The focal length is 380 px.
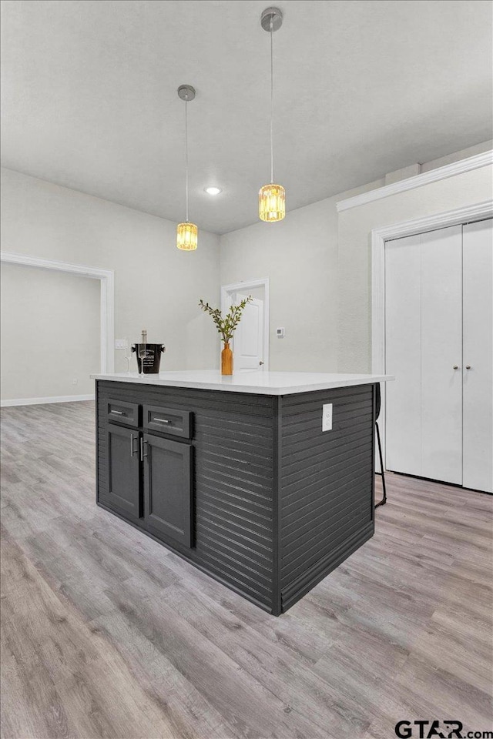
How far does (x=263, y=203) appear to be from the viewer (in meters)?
2.43

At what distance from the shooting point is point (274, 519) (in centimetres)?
150

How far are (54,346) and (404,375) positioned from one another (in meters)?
7.40

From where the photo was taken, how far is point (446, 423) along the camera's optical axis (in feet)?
10.4

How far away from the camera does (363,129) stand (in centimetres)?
329

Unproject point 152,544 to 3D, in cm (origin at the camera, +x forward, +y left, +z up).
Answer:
(210, 52, -98)

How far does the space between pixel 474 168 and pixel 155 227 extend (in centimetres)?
403

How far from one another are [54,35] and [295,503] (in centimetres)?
315

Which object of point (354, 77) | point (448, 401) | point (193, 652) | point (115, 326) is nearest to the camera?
point (193, 652)

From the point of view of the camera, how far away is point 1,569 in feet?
6.08

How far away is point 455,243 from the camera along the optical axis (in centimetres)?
309

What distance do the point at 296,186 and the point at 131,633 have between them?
446 centimetres

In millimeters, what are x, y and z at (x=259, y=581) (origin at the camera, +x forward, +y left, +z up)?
(1568, -56, -885)

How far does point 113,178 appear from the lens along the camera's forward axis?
429 centimetres

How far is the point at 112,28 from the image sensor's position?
232 centimetres

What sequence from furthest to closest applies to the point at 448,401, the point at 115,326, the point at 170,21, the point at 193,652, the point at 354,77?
the point at 115,326 > the point at 448,401 > the point at 354,77 > the point at 170,21 > the point at 193,652

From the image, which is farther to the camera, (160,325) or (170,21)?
(160,325)

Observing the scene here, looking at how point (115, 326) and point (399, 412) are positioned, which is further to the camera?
point (115, 326)

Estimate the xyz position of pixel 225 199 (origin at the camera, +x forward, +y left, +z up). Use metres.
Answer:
(4.84, 0.27, 2.19)

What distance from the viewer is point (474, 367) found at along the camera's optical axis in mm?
3029

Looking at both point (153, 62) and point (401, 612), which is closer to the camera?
point (401, 612)

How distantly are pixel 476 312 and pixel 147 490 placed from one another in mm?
2784

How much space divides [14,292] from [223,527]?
7858 mm
